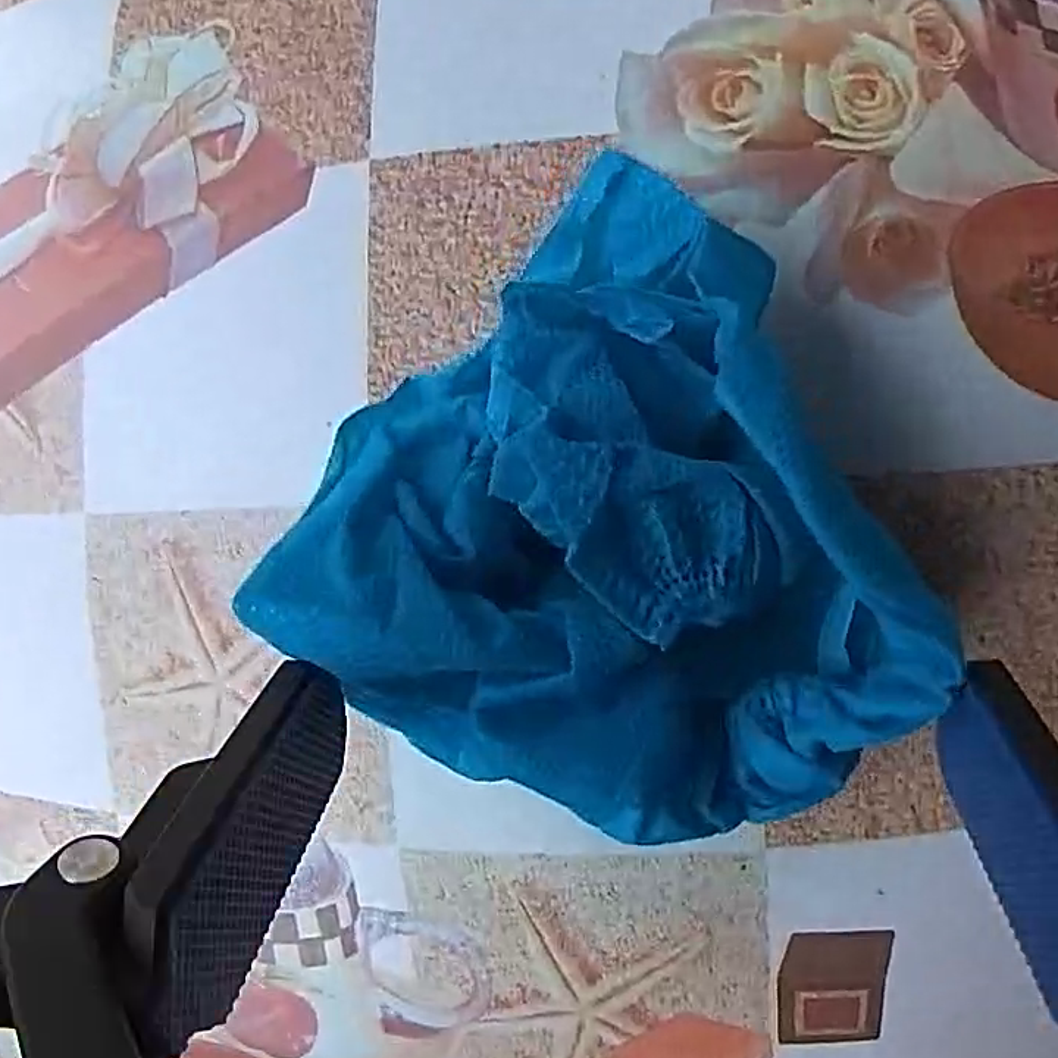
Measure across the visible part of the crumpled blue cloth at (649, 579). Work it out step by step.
True size ≈ 8.2 cm
Opposite edges: (432, 371), (851, 773)
Size in the image = √((851 − 432)² + (773 − 371)²) = 581 px
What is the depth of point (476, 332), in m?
0.15
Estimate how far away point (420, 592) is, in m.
0.11
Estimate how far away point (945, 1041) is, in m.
0.14
